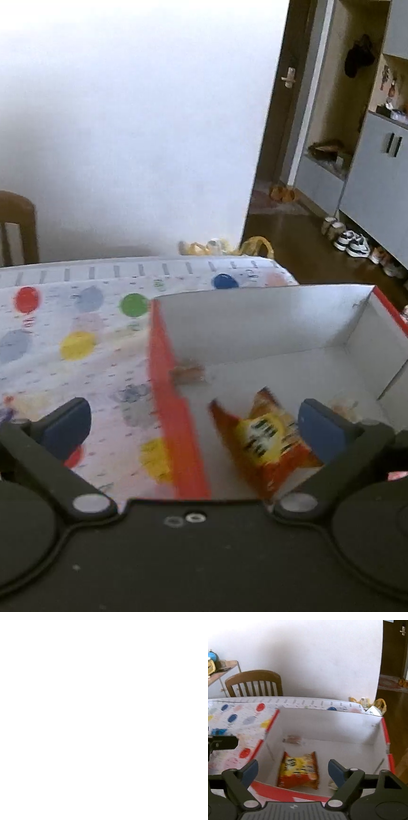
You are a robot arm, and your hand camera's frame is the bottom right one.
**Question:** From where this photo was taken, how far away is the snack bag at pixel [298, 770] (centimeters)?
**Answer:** Looks like 27.3 cm.

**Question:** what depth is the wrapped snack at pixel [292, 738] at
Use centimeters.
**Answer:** It's roughly 41.7 cm from the lens.

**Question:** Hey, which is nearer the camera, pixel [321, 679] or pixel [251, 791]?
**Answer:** Pixel [251, 791] is closer.

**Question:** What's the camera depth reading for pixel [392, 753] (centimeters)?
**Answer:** Maybe 119.7 cm.

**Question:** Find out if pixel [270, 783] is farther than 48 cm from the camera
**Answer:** Nope

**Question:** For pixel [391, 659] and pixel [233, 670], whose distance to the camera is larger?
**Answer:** Pixel [391, 659] is farther.

